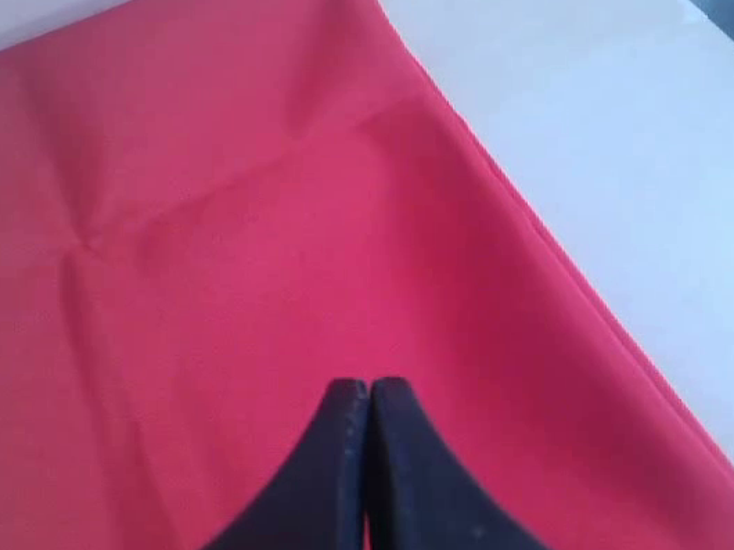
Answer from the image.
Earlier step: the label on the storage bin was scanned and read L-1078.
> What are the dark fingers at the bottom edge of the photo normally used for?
Gripping and picking up objects
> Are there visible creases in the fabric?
Yes, the fabric has visible creases.
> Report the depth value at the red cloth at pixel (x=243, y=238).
Somewhere near 13.2 in.
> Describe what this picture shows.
A red cloth with some creases lies on a pale surface, with dark gripper fingers at the bottom edge of the view.
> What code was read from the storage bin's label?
L-1078
